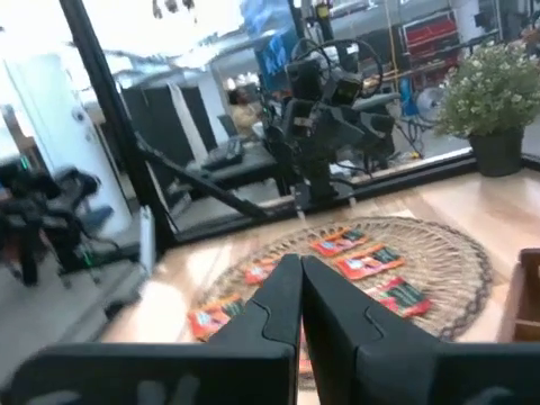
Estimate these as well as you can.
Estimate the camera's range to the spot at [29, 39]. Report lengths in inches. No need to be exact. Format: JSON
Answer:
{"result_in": 136}
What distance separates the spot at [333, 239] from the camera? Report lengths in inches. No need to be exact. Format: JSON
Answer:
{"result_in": 23}
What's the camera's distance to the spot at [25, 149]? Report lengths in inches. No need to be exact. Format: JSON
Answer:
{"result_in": 146}
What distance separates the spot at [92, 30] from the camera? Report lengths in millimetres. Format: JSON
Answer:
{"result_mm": 682}
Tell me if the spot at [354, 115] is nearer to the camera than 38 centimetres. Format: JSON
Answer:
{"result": false}
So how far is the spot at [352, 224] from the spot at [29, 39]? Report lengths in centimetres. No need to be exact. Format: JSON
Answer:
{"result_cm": 407}
